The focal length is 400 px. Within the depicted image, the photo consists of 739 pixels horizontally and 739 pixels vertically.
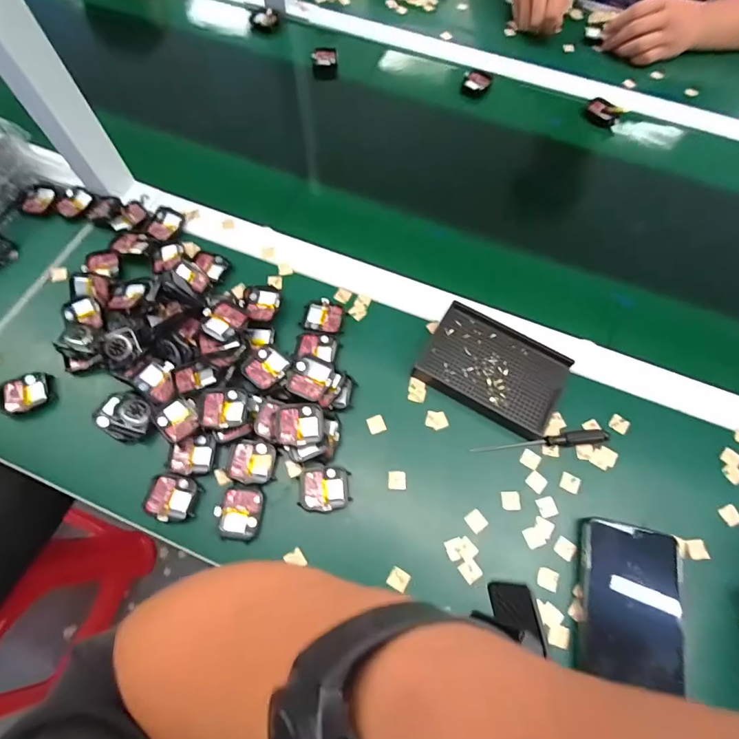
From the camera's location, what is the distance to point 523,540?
358 mm

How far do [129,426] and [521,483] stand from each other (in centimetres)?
37.1

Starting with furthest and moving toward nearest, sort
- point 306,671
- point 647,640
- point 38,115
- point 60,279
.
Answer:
point 60,279 > point 38,115 > point 647,640 > point 306,671

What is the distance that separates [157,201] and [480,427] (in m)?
0.462

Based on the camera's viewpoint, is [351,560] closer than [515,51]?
Yes

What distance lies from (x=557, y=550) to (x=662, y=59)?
755 millimetres

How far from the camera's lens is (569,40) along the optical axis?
655mm

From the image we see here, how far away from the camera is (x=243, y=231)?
1.581 ft

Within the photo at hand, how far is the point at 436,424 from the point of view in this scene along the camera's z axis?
39.7 centimetres

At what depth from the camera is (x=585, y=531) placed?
0.358 meters

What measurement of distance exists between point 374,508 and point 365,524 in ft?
0.052

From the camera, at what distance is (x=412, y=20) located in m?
0.670

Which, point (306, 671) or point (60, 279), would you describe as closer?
point (306, 671)

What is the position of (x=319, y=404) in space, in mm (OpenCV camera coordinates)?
(-47, 33, 382)

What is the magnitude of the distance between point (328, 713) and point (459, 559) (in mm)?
293

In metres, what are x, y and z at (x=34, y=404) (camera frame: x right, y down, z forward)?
(-0.325, 0.034, 0.392)

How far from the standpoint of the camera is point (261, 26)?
2.168 feet

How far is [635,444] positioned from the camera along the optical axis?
1.287 ft

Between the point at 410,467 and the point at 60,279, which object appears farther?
the point at 60,279

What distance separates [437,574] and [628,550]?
6.45 inches

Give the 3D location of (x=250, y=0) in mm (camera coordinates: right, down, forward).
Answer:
(-196, -609, 666)

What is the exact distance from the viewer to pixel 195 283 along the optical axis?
427 millimetres

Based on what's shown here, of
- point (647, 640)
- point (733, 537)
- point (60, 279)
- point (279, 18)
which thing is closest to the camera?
point (647, 640)
